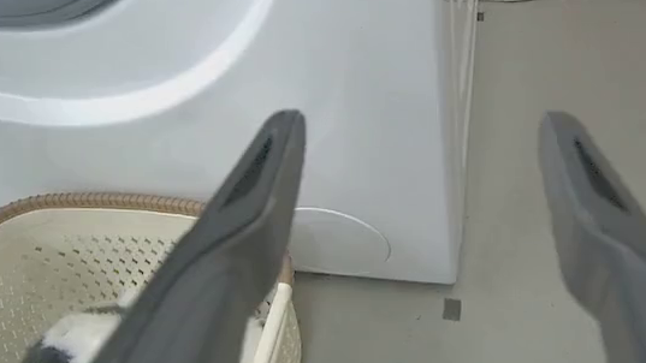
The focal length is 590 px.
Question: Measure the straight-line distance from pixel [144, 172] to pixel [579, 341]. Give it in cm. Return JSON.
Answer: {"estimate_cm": 40.9}

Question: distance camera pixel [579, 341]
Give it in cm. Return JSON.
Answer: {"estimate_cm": 53.2}

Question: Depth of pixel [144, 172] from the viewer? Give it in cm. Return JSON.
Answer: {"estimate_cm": 51.1}

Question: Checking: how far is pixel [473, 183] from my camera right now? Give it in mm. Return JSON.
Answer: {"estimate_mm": 653}

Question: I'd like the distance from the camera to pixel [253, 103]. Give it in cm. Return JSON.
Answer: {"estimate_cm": 40.8}

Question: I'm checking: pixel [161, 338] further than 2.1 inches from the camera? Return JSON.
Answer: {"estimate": true}

